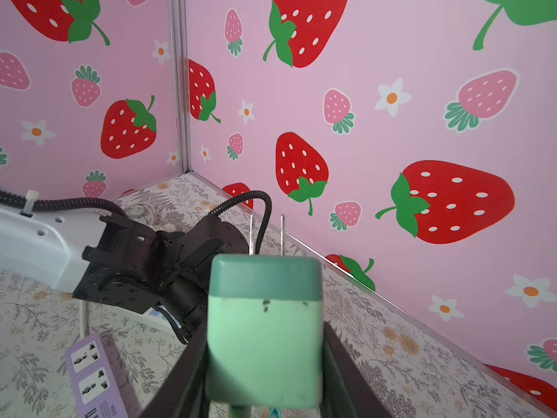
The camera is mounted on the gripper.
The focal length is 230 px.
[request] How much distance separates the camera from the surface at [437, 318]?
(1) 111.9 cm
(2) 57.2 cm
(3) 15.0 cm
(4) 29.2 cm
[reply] (2) 57.2 cm
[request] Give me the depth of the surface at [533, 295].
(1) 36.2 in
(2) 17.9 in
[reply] (2) 17.9 in
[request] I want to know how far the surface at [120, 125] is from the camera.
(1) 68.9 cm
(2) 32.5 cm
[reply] (1) 68.9 cm
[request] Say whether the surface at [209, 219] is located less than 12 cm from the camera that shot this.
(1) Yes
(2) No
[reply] (2) No
